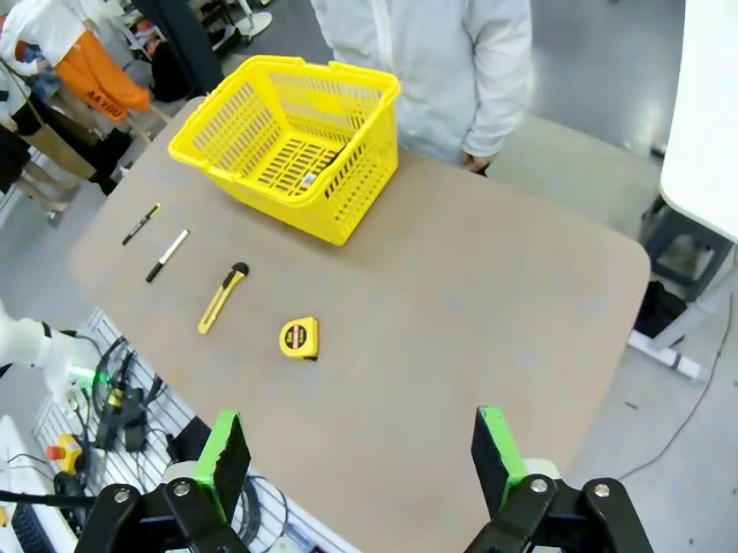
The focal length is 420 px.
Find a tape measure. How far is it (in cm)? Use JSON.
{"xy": [298, 339], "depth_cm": 62.4}
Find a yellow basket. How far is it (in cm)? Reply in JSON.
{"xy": [293, 135], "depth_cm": 83.1}
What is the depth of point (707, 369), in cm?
117.6
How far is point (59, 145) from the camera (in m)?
1.902
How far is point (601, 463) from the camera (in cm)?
118.3
